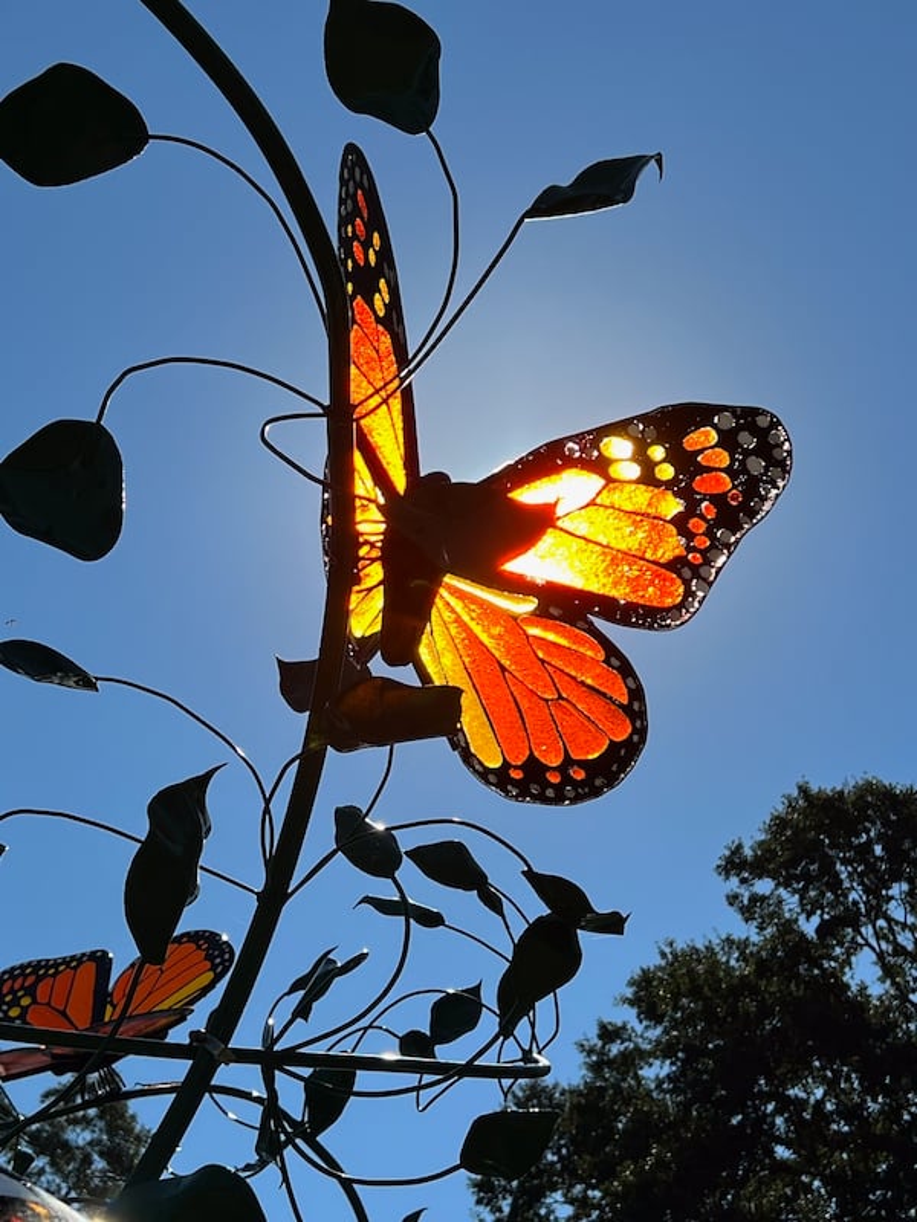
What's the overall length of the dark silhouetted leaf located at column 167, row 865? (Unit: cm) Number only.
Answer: 9.5
